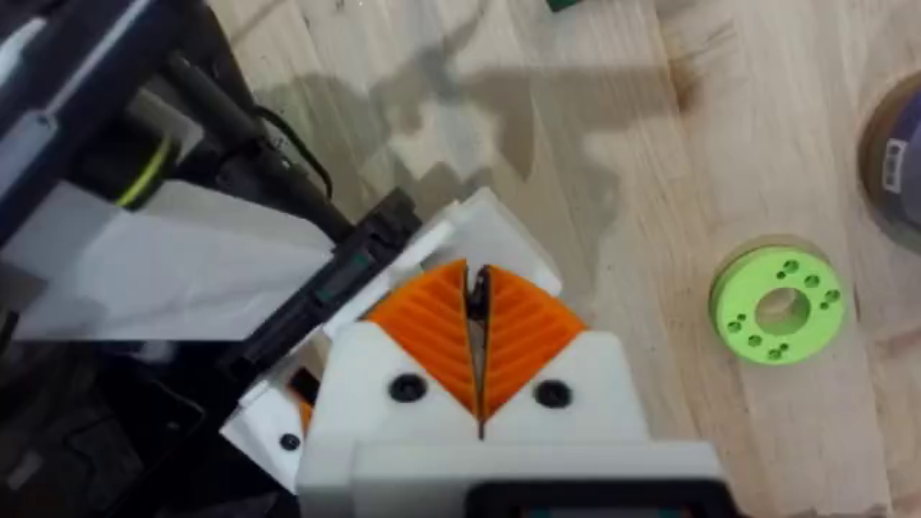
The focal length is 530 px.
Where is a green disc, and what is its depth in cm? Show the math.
Location: (779, 297)
Edges: (744, 255), (810, 354)
Apparent size = √((810 - 744)² + (354 - 255)²) = 119 px
Actual size ≈ 8.9 cm
Depth = focal length × actual size / apparent size = 530 × 8.9 / 119 = 39.6 cm
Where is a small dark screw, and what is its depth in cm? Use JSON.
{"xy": [551, 393], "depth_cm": 12.4}
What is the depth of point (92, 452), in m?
1.388
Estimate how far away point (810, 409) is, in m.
0.417
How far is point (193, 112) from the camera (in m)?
0.207
